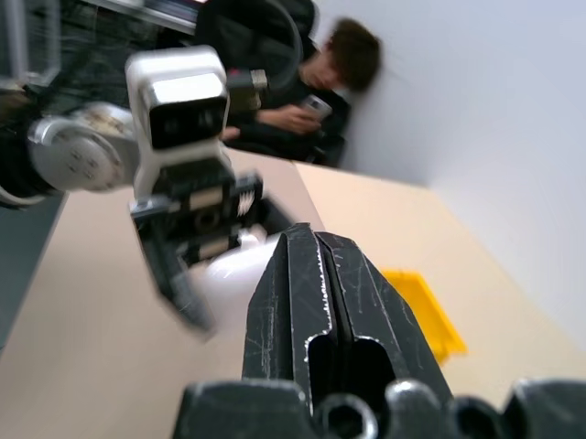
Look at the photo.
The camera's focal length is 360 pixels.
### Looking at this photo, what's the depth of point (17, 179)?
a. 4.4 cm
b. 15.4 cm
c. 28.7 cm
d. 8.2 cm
c. 28.7 cm

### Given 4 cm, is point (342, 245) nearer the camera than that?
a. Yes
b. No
b. No

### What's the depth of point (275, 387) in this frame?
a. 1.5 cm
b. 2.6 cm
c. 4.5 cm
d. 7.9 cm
c. 4.5 cm

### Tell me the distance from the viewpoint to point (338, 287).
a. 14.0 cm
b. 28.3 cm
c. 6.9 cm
c. 6.9 cm

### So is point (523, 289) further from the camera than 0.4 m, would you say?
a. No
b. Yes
b. Yes

